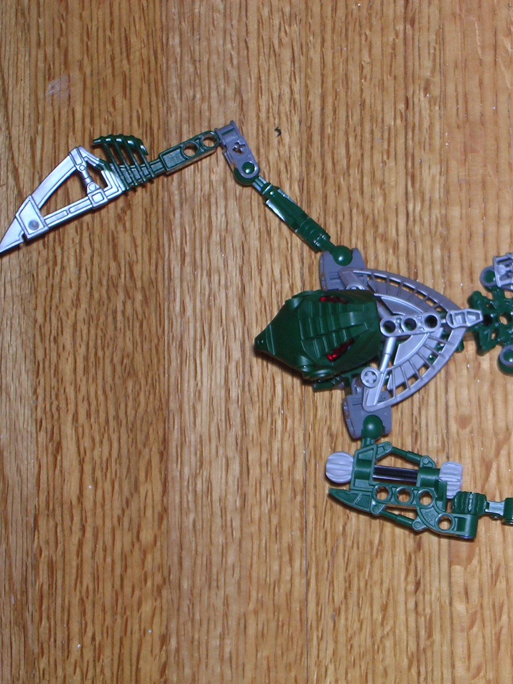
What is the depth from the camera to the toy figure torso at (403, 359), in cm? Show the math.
Opposite edges: (354, 248), (354, 438)
Actual size across the view ≈ 7.0 cm
Size in pixels = 438 − 248 = 190 px
Focal length ≈ 1900 px
Distance = focal length × actual size / size in pixels = 1900 × 7.0 / 190 = 70.0 cm
